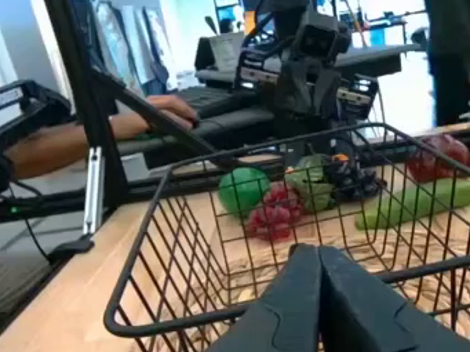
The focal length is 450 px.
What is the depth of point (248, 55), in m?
0.560
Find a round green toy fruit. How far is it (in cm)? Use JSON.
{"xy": [244, 187], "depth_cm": 58.3}
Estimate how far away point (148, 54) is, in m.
4.851
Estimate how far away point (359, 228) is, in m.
0.523
